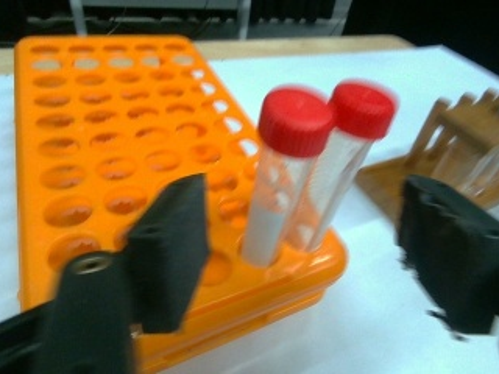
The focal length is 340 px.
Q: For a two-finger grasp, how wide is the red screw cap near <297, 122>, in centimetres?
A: Around 2.0 cm across.
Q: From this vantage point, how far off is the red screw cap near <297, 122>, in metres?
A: Roughly 0.089 m.
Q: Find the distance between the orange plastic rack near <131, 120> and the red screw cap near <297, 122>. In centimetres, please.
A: It comes to 13.8 cm.
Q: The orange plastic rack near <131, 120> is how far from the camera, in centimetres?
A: It's about 19.3 cm away.
